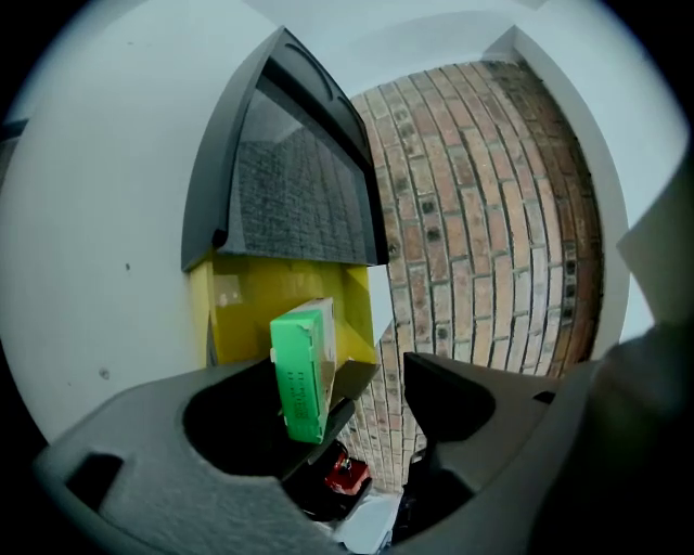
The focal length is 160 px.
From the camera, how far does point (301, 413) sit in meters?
0.067

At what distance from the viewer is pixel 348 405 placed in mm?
433

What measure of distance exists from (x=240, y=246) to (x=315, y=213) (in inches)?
2.55

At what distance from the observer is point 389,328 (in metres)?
0.508

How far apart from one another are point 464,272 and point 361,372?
0.377 meters

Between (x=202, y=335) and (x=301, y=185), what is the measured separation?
11.5 centimetres

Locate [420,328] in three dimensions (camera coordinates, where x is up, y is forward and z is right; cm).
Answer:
(-16.6, 46.3, 22.8)

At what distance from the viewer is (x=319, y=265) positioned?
0.662 feet

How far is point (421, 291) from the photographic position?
0.448 m

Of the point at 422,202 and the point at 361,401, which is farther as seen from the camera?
the point at 361,401

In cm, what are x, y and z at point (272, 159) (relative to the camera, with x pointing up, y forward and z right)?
(7.0, 8.3, -4.4)

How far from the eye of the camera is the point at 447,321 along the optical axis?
42.3 cm

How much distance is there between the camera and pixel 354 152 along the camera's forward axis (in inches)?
7.16

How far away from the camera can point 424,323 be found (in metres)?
0.455

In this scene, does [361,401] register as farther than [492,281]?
Yes

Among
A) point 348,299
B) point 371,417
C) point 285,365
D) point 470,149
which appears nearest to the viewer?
point 285,365

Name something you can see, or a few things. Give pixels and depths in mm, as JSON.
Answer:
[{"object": "green bandage box", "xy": [299, 370], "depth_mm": 69}]

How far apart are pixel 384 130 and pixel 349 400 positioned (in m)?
0.870
